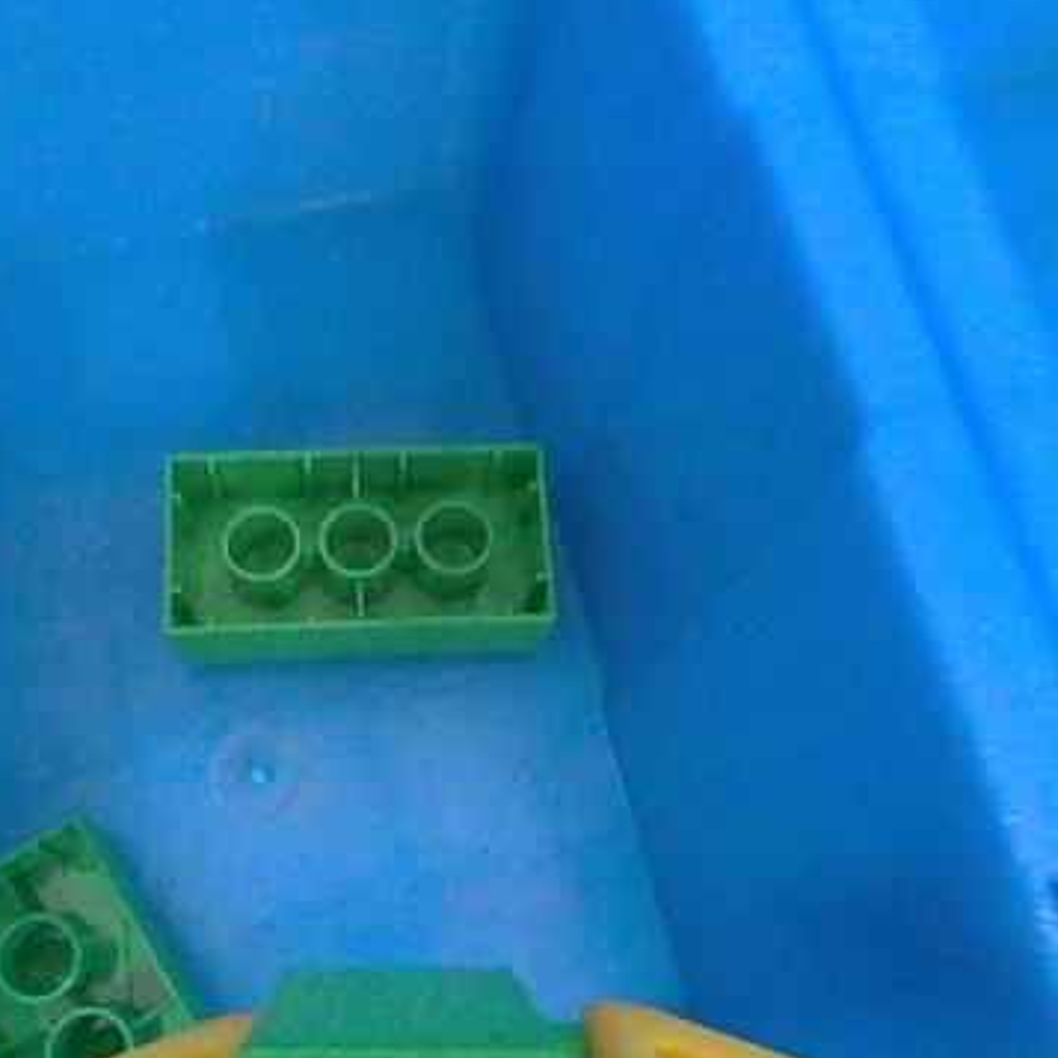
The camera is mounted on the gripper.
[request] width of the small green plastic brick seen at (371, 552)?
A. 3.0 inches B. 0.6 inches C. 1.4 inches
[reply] C
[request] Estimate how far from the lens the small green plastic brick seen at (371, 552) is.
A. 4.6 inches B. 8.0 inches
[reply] B
